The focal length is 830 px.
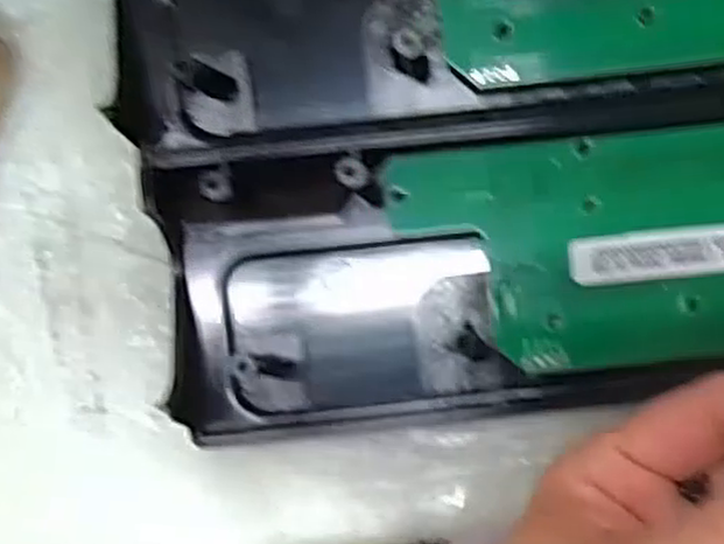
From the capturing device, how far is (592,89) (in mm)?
198

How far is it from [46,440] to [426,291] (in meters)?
0.105

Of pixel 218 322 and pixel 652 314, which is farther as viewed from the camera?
pixel 218 322

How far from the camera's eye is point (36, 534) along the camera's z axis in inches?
9.05

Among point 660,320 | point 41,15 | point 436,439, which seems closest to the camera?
point 660,320

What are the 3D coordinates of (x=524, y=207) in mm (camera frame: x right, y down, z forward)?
(39, -15, 197)

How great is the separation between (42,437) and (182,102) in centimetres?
9.2

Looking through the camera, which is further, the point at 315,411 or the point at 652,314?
the point at 315,411

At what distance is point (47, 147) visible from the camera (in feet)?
0.759

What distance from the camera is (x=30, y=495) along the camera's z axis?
230 mm

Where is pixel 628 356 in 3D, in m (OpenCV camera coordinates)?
(0.064, 0.020, 0.192)

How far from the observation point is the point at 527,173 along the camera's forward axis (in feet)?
0.645

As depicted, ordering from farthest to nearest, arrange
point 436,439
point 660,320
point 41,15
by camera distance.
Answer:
point 41,15
point 436,439
point 660,320

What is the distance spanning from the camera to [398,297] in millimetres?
211

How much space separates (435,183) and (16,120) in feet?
0.349

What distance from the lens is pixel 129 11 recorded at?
0.715 ft

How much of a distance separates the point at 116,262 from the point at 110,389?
3.3 cm

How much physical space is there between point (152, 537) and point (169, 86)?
0.114 m

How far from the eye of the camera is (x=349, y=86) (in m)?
0.216

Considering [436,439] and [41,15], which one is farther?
[41,15]

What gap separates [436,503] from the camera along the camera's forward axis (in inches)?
8.38

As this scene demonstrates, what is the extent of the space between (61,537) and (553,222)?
0.495 feet

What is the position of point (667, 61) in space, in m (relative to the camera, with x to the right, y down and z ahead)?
(0.073, -0.050, 0.195)
